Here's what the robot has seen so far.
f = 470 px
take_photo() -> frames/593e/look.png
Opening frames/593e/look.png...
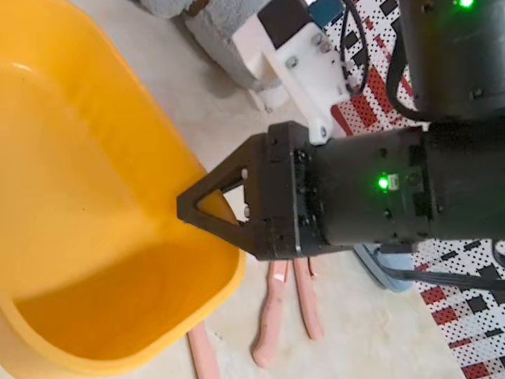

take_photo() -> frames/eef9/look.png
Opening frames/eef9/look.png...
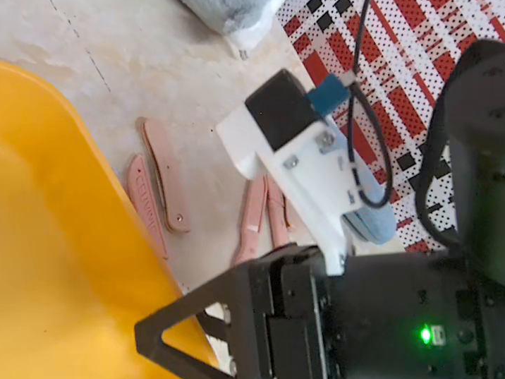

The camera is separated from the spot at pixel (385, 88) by 69.2 cm.
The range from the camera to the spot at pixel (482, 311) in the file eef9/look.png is 19.0 cm.
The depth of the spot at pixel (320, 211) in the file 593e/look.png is 26.1 cm.
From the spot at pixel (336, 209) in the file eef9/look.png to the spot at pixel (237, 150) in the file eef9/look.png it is 5.3 cm.
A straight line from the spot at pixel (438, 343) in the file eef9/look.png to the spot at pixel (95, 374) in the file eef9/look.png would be 19.5 cm long.
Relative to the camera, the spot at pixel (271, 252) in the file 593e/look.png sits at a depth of 25.8 cm.
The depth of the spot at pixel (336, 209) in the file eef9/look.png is 22.8 cm.
